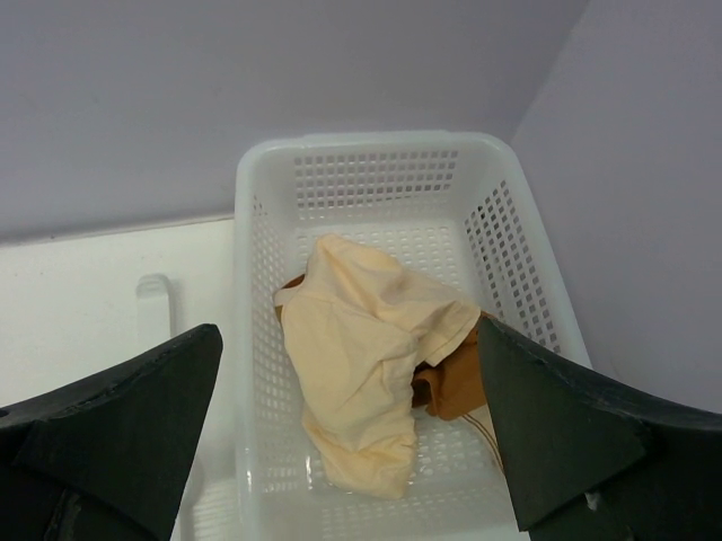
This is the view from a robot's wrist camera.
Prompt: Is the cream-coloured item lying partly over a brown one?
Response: Yes, the cream-coloured item partly covers a brown one.

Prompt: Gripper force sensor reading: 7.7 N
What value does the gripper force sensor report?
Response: 7.7 N

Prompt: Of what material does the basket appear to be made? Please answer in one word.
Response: Plastic

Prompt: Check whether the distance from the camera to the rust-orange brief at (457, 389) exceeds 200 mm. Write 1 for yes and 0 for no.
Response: 1

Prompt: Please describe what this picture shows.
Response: Two dark gripper fingers are positioned above a white perforated basket that holds crumpled cream and rust-brown cloth items.

